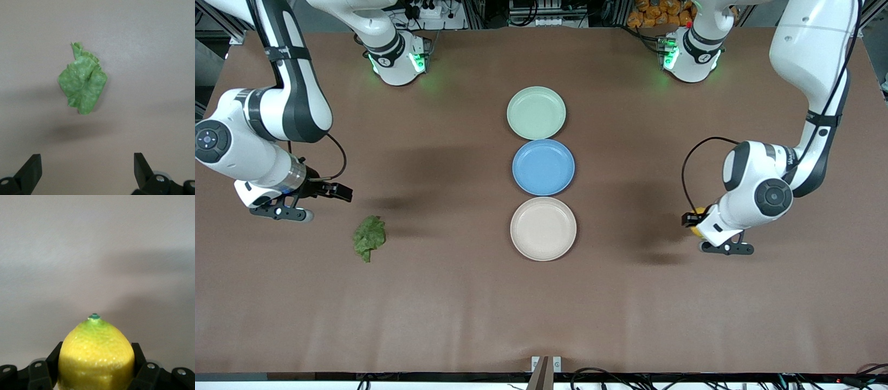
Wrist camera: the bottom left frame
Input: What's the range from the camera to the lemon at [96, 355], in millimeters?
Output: Roughly 105 mm.
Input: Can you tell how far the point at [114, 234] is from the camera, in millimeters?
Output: Roughly 169 mm.
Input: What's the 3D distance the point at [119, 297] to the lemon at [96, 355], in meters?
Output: Roughly 0.092 m.
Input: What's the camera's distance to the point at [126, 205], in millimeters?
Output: Roughly 161 mm.
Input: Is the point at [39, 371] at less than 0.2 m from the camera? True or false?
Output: True.
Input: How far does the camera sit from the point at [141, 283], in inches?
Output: Roughly 7.0 in.
